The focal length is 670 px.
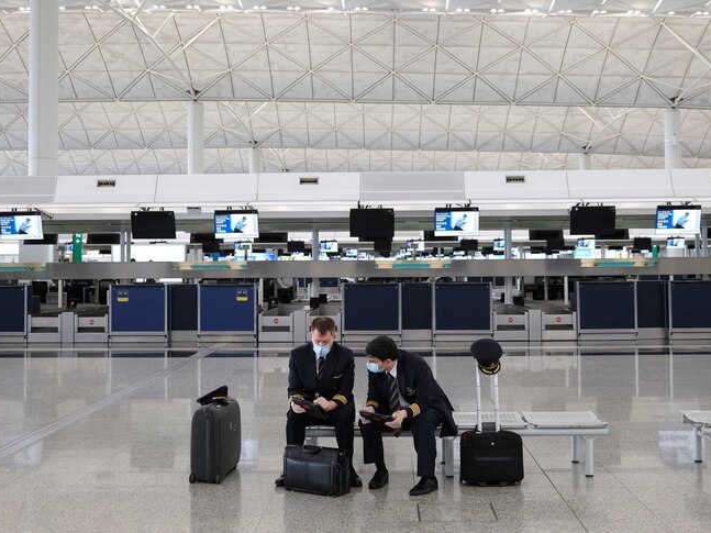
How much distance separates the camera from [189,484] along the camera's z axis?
5563mm

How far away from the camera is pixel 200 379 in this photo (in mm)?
11184

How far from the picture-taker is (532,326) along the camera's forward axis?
1705 cm

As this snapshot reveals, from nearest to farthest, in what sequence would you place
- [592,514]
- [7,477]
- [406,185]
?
[592,514]
[7,477]
[406,185]

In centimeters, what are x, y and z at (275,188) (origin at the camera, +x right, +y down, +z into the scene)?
(-195, -190, 1629)

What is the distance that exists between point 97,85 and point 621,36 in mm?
24013

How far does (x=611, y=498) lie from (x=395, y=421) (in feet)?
5.72

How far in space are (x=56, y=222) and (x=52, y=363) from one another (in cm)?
588

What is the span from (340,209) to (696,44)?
21107 millimetres

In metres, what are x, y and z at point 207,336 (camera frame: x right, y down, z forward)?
(-3.76, 1.79, 17.06)

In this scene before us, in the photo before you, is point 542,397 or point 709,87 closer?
point 542,397

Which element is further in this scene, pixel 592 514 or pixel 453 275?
pixel 453 275

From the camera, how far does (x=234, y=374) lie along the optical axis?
1177 centimetres

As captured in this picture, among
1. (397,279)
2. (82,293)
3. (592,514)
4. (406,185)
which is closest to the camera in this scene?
(592,514)

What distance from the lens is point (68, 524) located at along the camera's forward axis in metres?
4.66

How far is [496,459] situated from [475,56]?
27.8 m

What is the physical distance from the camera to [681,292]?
660 inches

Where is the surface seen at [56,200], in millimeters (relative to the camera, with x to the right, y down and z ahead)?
(-7251, -1600, 16408)

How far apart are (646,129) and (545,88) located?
529 inches

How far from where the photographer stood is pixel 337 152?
2033 inches

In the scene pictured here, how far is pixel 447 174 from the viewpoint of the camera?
16288 mm

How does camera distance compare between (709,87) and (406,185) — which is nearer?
(406,185)

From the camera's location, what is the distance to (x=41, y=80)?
58.3 feet
